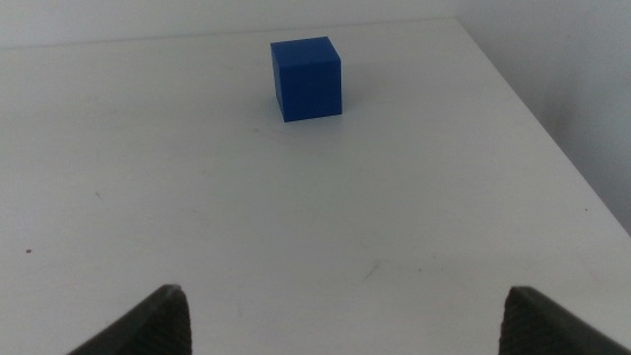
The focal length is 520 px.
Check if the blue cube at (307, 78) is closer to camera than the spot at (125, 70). Yep
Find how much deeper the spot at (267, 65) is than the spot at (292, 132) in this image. The offset in depth of the spot at (267, 65) relative to the spot at (292, 132) is 110 mm.
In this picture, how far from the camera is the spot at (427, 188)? The distance from the camera to the spot at (427, 188) is 364 mm.
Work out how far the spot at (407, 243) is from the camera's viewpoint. Measured from the camera, the spot at (407, 243) is 321 mm away.
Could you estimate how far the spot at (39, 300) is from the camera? The distance between the camera and the spot at (39, 300) comes out to 298 mm.
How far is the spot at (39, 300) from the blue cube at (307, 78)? The real-world distance between the spot at (39, 300) and the blue cube at (307, 78) is approximately 249 mm.
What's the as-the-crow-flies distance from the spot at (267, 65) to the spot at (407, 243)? A straight line from the spot at (267, 65) to the spot at (407, 243) would be 295 mm long.
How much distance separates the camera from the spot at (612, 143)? The estimated depth of the spot at (612, 143) from the camera is 572 mm.
